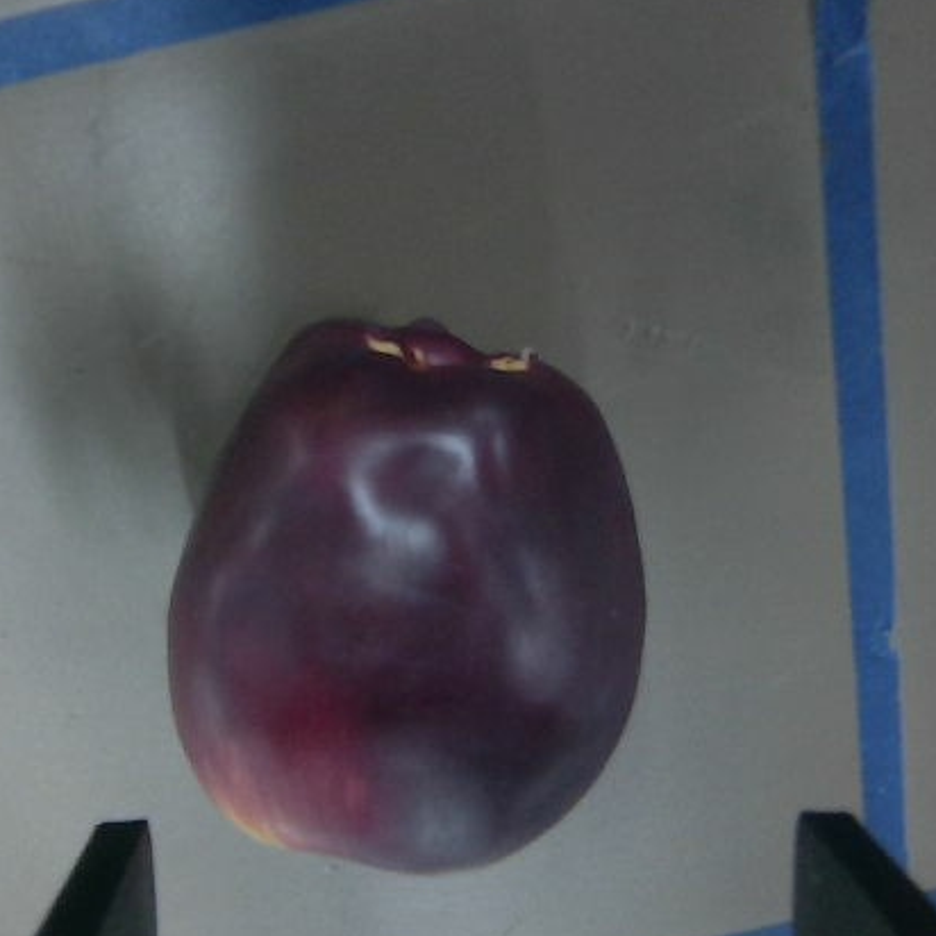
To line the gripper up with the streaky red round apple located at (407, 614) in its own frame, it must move three centimetres up.
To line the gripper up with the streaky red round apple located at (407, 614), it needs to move one centimetre left.
